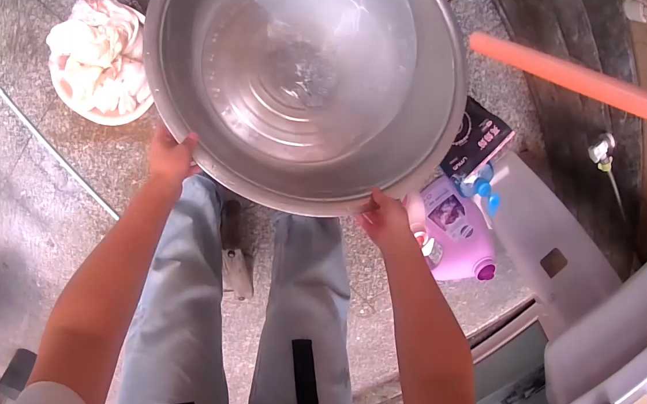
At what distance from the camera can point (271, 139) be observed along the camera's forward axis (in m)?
0.694

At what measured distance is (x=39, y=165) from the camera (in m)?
0.765

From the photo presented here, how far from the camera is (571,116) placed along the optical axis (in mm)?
719

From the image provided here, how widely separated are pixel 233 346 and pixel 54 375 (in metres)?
1.165

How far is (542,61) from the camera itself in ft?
1.470

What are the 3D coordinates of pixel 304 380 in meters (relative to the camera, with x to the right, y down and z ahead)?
(-0.018, 0.262, 0.476)

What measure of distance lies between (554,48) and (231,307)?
1.227m

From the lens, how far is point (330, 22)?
2.105 ft

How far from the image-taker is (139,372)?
0.410 m

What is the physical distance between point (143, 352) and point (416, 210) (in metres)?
0.637

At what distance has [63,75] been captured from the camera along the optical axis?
53.9 centimetres

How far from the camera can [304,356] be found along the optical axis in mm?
508

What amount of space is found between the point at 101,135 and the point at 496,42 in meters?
0.884

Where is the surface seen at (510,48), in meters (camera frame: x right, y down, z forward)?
(0.269, -0.207, 0.408)

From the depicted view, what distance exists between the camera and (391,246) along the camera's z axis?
481mm

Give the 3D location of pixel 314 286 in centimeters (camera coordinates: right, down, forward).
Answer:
(-1.3, 14.7, 60.8)

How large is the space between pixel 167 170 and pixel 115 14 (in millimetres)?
393

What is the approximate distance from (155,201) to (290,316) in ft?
0.975
